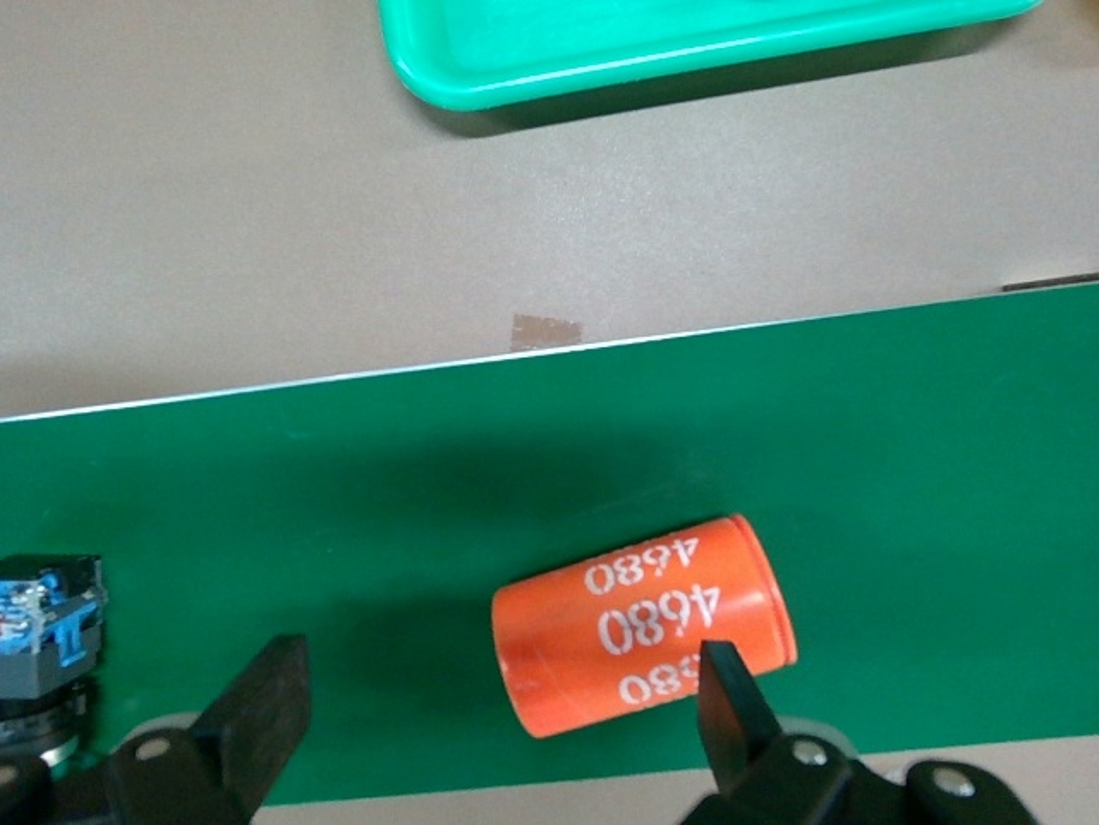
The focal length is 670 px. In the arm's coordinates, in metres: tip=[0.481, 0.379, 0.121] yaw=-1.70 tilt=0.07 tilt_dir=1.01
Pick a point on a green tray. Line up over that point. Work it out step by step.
Green tray: at (464, 52)
Where the gripper would land: (523, 607)
Gap right in the image: about -0.027 m
Gap up in the image: about 0.196 m
Image right, in the arm's axes = (cos(yaw), sin(yaw)) = (cos(-1.70), sin(-1.70)) = (-0.129, -0.992)
Image up, in the arm's axes = (-sin(yaw), cos(yaw)) = (0.992, -0.129)
Move = gap right * image right + gap up * image up = -0.027 * (-0.129, -0.992) + 0.196 * (0.992, -0.129) = (0.198, 0.001) m
New position = tip + move = (0.481, 0.379) + (0.198, 0.001) = (0.679, 0.380) m
Distance to move = sqrt(0.198^2 + 0.001^2) = 0.198 m
Lined up already (within 0.02 m)? 0.198 >= 0.02, so no
